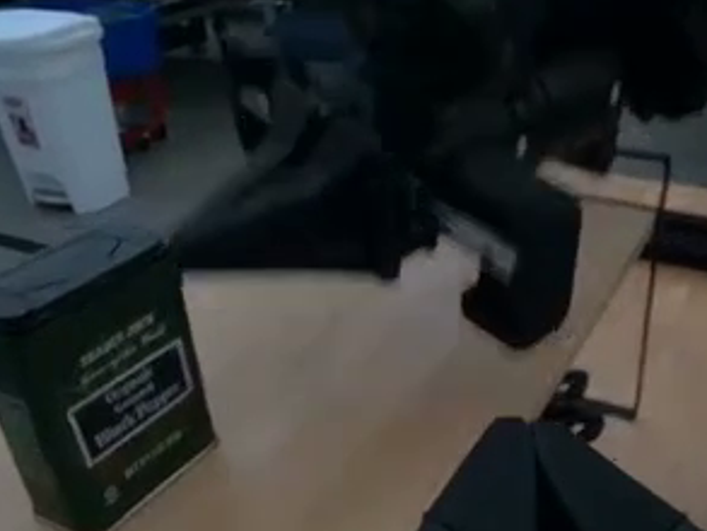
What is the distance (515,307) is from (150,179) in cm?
291.5

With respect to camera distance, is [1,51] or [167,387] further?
[1,51]

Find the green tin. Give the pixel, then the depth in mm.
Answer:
(92, 377), 248 mm

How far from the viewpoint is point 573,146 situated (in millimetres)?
332

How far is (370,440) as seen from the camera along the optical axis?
0.921 feet

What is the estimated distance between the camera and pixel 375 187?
0.271 metres

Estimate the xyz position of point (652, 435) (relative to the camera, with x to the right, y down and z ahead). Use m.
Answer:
(0.192, 0.109, 0.477)

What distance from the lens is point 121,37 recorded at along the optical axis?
301.2 centimetres

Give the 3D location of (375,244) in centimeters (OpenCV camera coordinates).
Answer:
(0.9, -0.7, 28.2)

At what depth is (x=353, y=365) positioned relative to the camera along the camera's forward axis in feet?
1.060

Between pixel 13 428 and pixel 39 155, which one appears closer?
pixel 13 428

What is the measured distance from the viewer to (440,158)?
10.62 inches

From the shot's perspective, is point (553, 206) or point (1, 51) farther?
point (1, 51)

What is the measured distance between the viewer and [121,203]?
2884mm

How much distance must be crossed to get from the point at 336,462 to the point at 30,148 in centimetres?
277.3

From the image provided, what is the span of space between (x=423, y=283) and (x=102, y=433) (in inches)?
6.80

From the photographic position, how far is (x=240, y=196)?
27.5cm

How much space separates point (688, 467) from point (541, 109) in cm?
26.5
